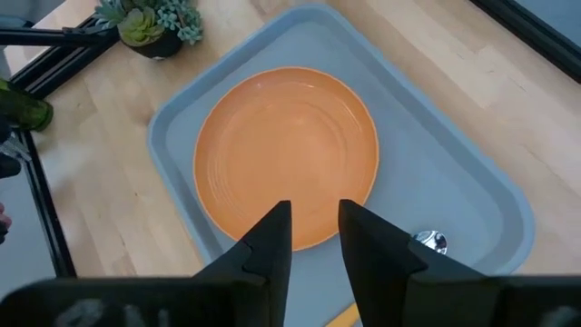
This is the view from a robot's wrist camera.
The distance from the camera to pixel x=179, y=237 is 0.43 m.
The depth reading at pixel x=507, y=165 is 0.35 m.
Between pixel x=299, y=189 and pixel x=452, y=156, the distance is 0.20 m.
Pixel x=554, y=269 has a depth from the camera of 0.31 m.
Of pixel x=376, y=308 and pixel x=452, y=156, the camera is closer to pixel x=376, y=308.
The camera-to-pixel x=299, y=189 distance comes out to 0.39 m.
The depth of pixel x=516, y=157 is 0.35 m.
